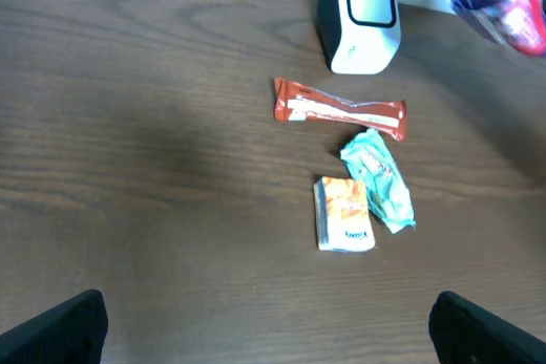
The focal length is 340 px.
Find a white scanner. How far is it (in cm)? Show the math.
Position in the image: (357, 22)
Edges: (320, 37), (400, 37)
Span in the image = 400 - 320 = 80 px
Real span: about 10.1 cm
Depth = focal length * real span / span in the image = 340 * 10.1 / 80 = 42.9 cm
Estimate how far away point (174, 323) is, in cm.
28.9
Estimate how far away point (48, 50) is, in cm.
34.8
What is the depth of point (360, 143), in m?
0.38
